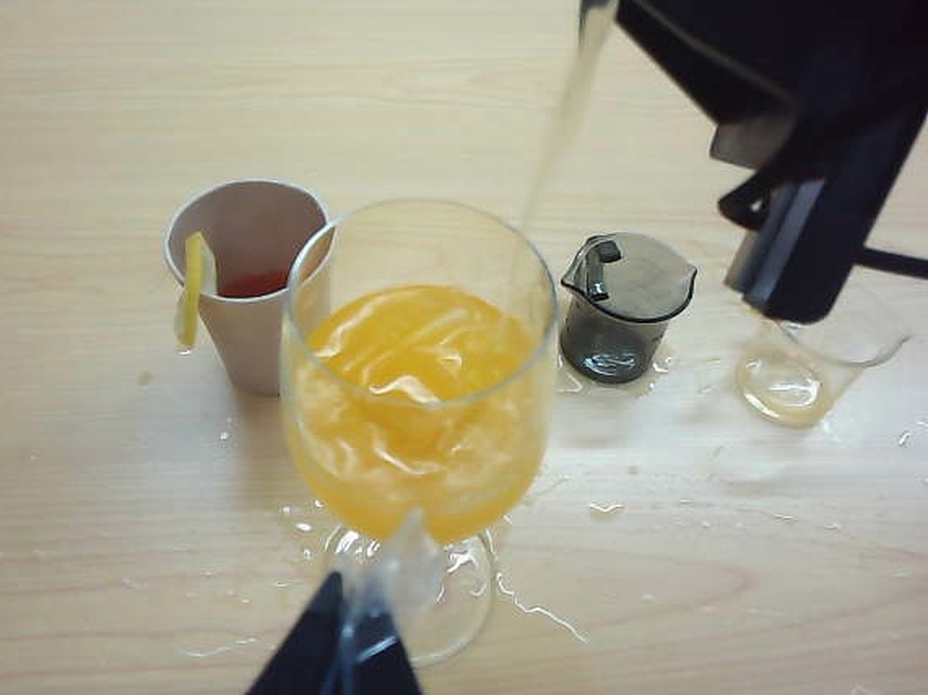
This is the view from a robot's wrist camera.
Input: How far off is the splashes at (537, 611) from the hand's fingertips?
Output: about 25.2 centimetres
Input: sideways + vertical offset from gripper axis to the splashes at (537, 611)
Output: 5.8 centimetres to the right, 19.2 centimetres down
